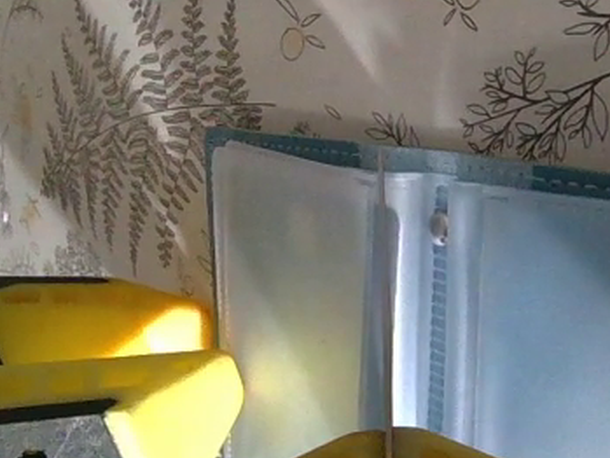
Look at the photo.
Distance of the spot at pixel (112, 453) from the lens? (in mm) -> approx. 144 mm
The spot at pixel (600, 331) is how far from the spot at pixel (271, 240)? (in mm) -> approx. 79 mm
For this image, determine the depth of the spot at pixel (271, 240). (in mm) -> approx. 161 mm
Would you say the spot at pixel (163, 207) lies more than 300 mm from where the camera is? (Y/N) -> N
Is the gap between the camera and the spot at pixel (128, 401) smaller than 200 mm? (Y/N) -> Y
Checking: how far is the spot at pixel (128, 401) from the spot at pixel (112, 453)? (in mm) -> approx. 10 mm
